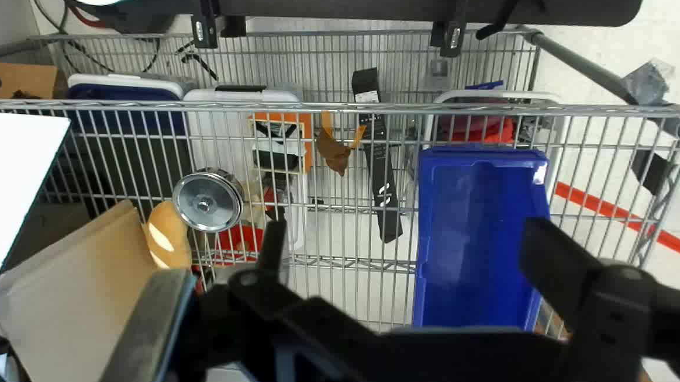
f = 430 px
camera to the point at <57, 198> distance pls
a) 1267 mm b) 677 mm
b) 677 mm
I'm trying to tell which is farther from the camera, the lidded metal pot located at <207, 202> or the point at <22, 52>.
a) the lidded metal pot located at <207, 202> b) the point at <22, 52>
b) the point at <22, 52>
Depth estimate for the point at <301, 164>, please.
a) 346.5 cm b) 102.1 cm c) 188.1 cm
b) 102.1 cm
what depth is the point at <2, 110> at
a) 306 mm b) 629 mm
b) 629 mm
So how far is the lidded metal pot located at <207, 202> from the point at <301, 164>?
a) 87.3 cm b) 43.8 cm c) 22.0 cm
b) 43.8 cm
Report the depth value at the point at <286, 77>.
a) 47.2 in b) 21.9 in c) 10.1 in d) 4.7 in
a) 47.2 in
